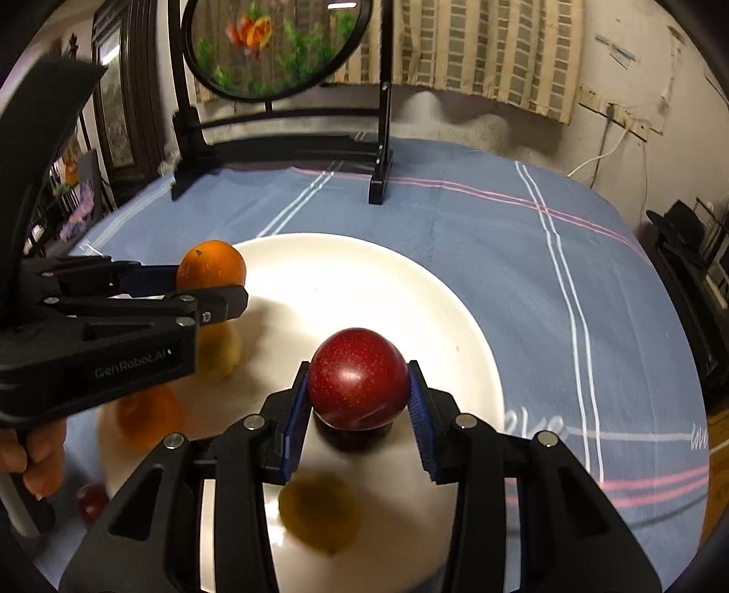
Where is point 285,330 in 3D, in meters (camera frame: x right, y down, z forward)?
(-0.054, 0.023, 0.194)

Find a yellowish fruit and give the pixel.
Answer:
[318,513]

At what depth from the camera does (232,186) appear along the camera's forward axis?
0.36 m

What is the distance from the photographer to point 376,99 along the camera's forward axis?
80.2 centimetres

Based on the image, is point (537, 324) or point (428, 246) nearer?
point (537, 324)

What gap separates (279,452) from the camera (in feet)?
0.22

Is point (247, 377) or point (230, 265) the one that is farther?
point (247, 377)

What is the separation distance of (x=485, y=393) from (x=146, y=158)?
5.435 feet

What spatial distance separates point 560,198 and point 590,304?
218 millimetres

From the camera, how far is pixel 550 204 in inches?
12.21

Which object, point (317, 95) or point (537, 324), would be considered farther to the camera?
point (317, 95)

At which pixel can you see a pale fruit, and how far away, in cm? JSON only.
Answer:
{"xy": [220, 354], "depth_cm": 15.3}

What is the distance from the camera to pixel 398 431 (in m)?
0.14

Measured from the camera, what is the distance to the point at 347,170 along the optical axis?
39.9 centimetres

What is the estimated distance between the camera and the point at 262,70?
28.1cm

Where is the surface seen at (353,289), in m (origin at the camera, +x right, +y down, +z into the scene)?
(-0.006, -0.006, 0.212)

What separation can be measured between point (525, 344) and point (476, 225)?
150 mm

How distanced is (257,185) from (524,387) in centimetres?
39.7

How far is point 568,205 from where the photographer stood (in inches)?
12.32

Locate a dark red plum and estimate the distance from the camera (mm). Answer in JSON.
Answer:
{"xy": [358, 377], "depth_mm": 91}
